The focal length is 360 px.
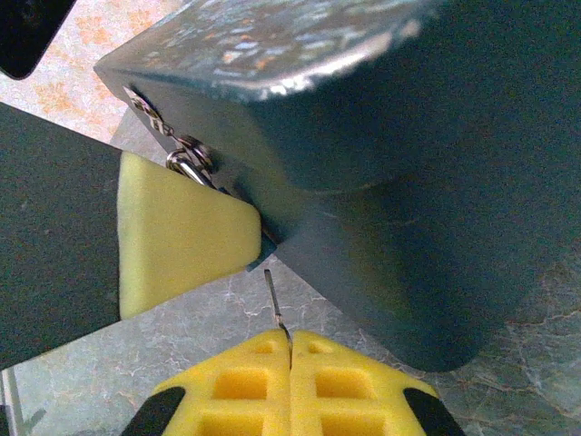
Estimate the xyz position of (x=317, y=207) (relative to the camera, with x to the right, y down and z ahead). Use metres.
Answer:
(0.004, -0.001, 0.062)

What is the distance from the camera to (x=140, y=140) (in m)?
0.479

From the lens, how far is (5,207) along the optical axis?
6.7 centimetres

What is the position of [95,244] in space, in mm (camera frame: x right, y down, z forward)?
(-40, 6, 72)

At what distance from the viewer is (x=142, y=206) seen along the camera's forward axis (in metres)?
0.075

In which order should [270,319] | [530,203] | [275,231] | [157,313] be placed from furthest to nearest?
[157,313] → [270,319] → [275,231] → [530,203]

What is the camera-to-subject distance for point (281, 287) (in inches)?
7.41

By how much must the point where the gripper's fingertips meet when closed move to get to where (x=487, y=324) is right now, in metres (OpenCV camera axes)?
(0.052, -0.006, 0.001)

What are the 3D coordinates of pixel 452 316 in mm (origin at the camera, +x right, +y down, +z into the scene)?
(36, 23, 80)

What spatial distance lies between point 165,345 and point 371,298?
0.667 ft

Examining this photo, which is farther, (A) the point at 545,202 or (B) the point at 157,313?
(B) the point at 157,313

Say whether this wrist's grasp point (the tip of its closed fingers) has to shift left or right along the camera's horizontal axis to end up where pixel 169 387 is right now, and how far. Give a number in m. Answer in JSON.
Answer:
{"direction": "left", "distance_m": 0.024}

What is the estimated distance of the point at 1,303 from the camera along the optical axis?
6.6 cm

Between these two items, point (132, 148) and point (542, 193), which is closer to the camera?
point (542, 193)

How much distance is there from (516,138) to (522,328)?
0.082 m

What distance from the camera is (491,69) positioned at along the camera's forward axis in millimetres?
43

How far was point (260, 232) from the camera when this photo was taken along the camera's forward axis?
0.323 feet

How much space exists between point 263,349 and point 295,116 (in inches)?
2.35

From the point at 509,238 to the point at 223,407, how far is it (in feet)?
0.210

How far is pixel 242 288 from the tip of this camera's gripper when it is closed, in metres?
0.121

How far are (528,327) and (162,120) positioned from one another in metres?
0.126

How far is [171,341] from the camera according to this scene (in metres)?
0.238

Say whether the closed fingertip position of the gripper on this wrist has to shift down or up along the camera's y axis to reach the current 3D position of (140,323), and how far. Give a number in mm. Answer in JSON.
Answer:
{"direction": "down", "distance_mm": 50}

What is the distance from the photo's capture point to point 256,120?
0.043 meters

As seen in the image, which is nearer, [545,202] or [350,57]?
[350,57]

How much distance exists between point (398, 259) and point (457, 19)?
0.037m

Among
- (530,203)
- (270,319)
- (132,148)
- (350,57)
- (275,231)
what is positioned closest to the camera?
(350,57)
